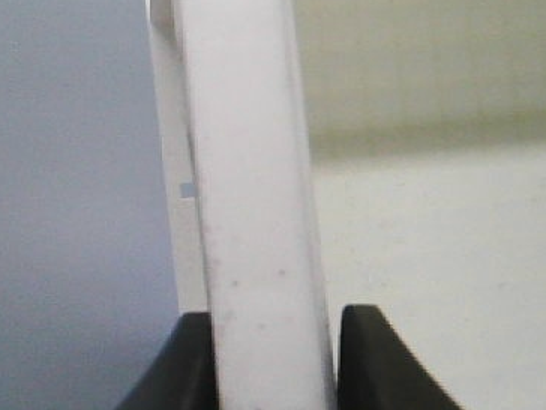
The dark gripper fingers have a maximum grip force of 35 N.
Please report the distance between the lens and pixel <381, 338>.
10.3 centimetres

Let me know the depth of the spot at pixel <237, 120>.
9.7 centimetres

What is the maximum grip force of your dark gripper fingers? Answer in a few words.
35 N

Depth to pixel <258, 33>, please.
9.7 centimetres

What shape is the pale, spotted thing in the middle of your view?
Long, straight strip

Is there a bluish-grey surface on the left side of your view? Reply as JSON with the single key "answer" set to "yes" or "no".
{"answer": "yes"}

how far is it pixel <381, 338> to the spot at pixel <237, 120>
3.6 centimetres

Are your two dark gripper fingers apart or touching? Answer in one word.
Apart

